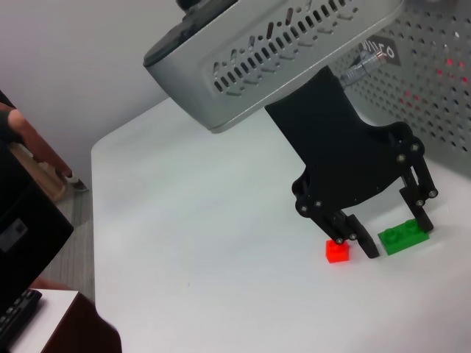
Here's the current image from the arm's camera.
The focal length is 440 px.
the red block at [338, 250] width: 0.017m.
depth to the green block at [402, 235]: 0.323m.
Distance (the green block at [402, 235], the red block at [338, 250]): 0.046m.
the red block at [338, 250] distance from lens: 0.336m.
